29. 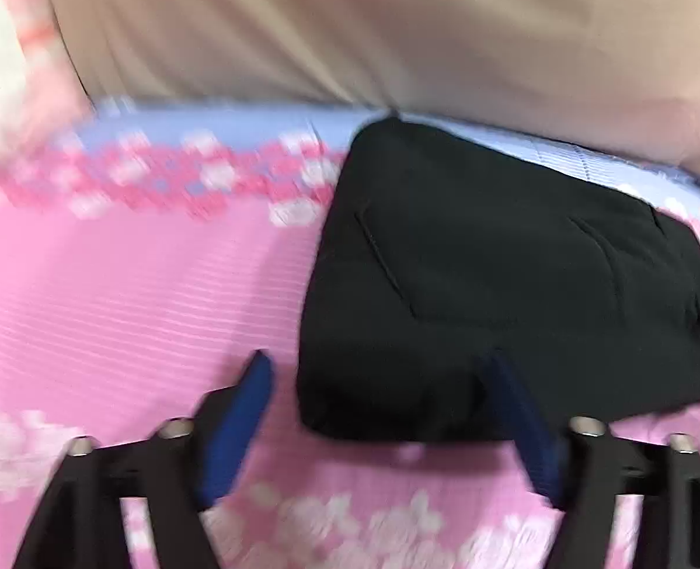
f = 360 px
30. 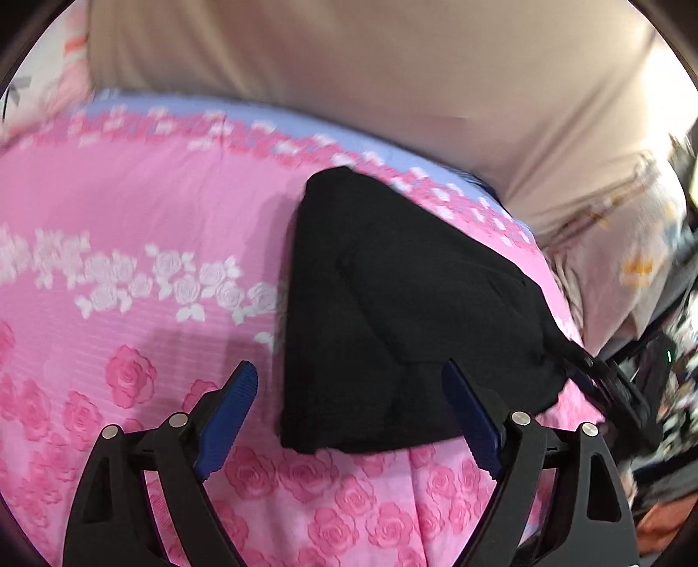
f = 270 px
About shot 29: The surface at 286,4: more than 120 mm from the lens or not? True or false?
True

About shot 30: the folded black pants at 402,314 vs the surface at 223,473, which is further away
folded black pants at 402,314

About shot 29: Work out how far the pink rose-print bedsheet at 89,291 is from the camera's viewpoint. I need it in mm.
191

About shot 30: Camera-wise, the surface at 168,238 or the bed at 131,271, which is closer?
bed at 131,271

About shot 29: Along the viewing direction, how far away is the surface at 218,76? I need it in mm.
350

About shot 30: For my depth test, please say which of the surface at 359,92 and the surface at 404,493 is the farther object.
surface at 359,92

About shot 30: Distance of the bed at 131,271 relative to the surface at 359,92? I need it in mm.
419

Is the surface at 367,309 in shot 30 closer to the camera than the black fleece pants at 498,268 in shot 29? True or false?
False

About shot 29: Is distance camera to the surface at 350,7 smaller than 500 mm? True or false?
True

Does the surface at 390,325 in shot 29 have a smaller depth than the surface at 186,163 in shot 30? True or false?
True

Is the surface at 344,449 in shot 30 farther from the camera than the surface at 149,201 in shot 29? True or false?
False

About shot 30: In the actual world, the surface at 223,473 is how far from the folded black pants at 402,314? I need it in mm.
160

